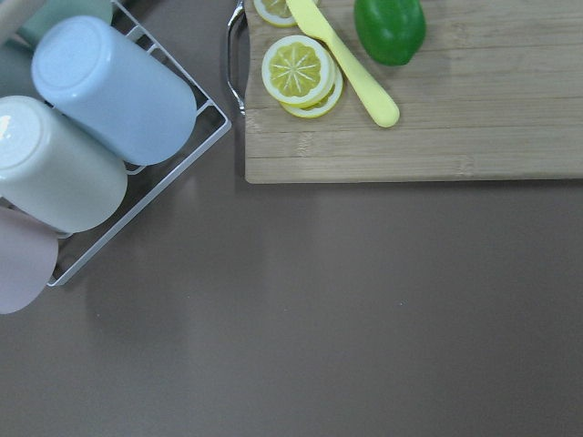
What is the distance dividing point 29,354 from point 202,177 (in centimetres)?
23.7

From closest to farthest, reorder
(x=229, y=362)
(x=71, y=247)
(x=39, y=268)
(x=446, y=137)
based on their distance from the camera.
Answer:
1. (x=39, y=268)
2. (x=446, y=137)
3. (x=229, y=362)
4. (x=71, y=247)

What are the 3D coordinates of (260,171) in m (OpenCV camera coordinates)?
(-0.028, -0.043, 0.371)

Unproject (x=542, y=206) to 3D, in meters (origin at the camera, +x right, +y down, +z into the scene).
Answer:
(0.210, -0.012, 0.355)

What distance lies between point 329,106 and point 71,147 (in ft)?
0.658

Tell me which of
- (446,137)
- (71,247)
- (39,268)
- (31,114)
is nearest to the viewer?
(31,114)

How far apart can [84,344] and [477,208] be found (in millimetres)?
375

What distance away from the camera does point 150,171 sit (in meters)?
0.397

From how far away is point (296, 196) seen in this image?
1.250ft

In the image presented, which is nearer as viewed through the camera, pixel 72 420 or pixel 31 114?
pixel 31 114

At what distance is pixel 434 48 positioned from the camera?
14.17 inches

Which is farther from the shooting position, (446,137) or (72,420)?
(72,420)

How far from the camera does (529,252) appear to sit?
0.354 meters

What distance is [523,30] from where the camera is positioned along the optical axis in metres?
0.353

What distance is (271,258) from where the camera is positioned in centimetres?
38.0

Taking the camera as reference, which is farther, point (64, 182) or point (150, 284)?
point (150, 284)

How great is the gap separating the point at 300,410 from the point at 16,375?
27.2 centimetres

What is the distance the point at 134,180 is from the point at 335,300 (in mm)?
217

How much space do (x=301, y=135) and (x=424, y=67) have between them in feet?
0.388

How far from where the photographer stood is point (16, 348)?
1.322 feet

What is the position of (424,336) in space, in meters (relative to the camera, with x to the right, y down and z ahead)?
(0.113, 0.098, 0.359)

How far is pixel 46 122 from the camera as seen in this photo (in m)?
0.248

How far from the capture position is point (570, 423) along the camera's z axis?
0.340 meters
